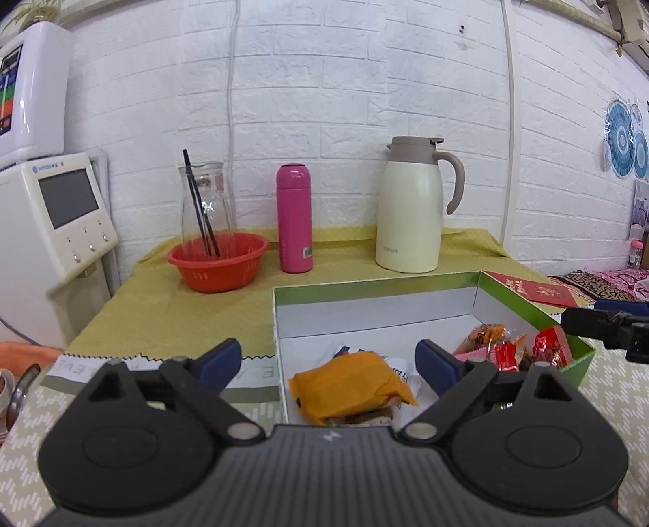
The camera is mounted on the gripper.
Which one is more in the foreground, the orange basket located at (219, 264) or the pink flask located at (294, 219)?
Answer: The closer one is the orange basket.
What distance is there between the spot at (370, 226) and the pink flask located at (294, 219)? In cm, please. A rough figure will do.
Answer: About 19 cm.
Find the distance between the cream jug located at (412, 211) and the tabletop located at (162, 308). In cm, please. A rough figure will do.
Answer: They're about 45 cm apart.
